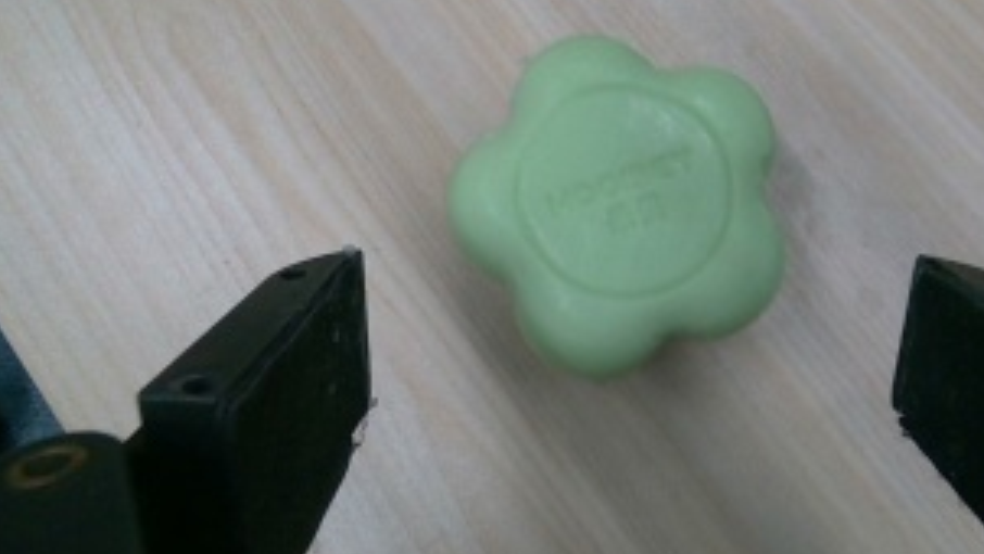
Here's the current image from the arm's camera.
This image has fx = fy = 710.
The real width of the green soap located at column 607, row 213 is roughly 5.6 cm.
In camera coordinates, the green soap located at column 607, row 213 has a depth of 12.5 cm.
